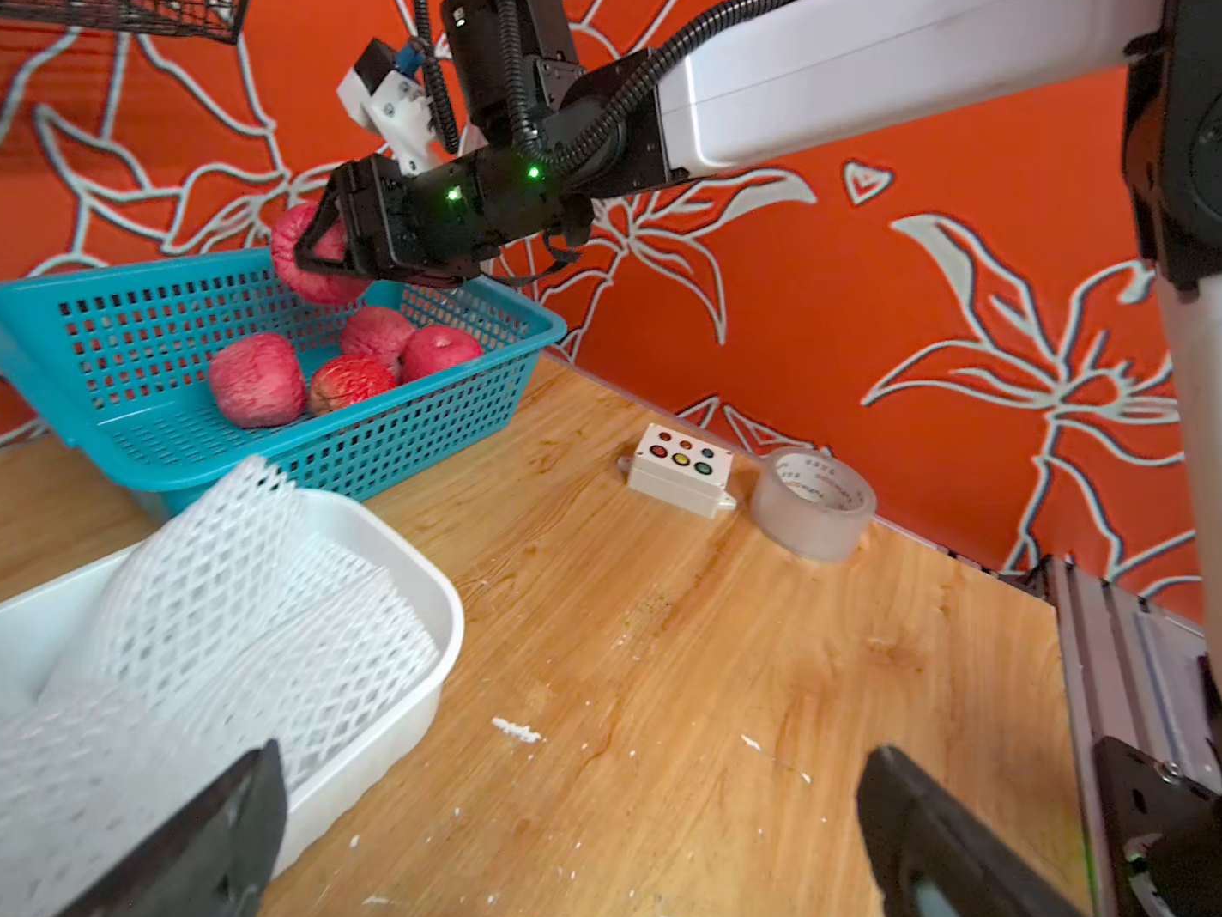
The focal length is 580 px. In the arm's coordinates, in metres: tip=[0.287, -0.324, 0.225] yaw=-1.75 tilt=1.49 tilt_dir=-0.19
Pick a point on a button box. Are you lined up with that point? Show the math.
Button box: at (680, 467)
Where the gripper would land if it went straight down: below the picture
Error right in the picture ≈ 0.118 m
Error up in the picture ≈ 0.363 m
Picture right, in the arm's axes = (cos(yaw), sin(yaw)) = (cos(-1.75), sin(-1.75)) = (-0.178, -0.984)
Picture up, in the arm's axes = (-sin(yaw), cos(yaw)) = (0.984, -0.178)
Move = error right · picture right + error up · picture up = 0.118 · (-0.178, -0.984) + 0.363 · (0.984, -0.178) = (0.336, -0.181) m
Target = tip + move = (0.287, -0.324) + (0.336, -0.181) = (0.623, -0.505) m
Distance to move = √(0.336² + (-0.181)²) = 0.382 m
Lined up (within 0.02 m)? 0.382 ≥ 0.02, so no
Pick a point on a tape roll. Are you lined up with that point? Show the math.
Tape roll: at (812, 506)
Where the gripper would land if it went straight down: below the picture
Error right in the picture ≈ 0.218 m
Error up in the picture ≈ 0.321 m
Picture right, in the arm's axes = (cos(yaw), sin(yaw)) = (cos(-1.75), sin(-1.75)) = (-0.178, -0.984)
Picture up, in the arm's axes = (-sin(yaw), cos(yaw)) = (0.984, -0.178)
Move = error right · picture right + error up · picture up = 0.218 · (-0.178, -0.984) + 0.321 · (0.984, -0.178) = (0.277, -0.272) m
Target = tip + move = (0.287, -0.324) + (0.277, -0.272) = (0.564, -0.596) m
Distance to move = √(0.277² + (-0.272)²) = 0.388 m
Lined up (within 0.02 m)? 0.388 ≥ 0.02, so no
